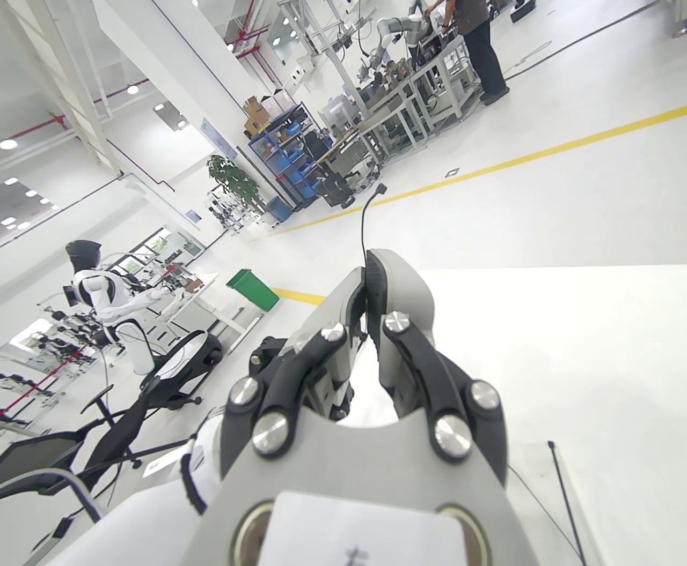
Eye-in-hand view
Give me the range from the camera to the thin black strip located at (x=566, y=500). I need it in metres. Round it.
0.2 metres
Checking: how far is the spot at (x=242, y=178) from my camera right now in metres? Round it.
5.1 metres
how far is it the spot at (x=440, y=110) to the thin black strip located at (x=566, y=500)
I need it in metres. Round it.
4.1 metres
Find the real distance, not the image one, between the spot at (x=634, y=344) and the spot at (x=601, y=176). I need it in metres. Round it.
1.6 metres
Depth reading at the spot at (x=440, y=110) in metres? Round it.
3.4 metres
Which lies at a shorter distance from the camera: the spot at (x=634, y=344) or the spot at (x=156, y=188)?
the spot at (x=634, y=344)
